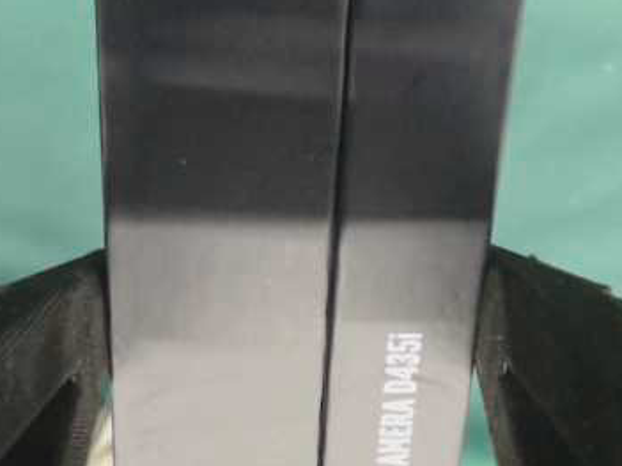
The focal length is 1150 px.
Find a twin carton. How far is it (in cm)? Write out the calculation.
Position in the image: (227, 112)
Edge pixels: (105, 205), (493, 205)
Apparent span = 493 - 105 = 388 px
Physical span ≈ 4.4 cm
Depth = focal length * physical span / apparent span = 1150 * 4.4 / 388 = 13.0 cm
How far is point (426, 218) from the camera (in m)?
0.13
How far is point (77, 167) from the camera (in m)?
0.51
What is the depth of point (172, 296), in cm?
13.8
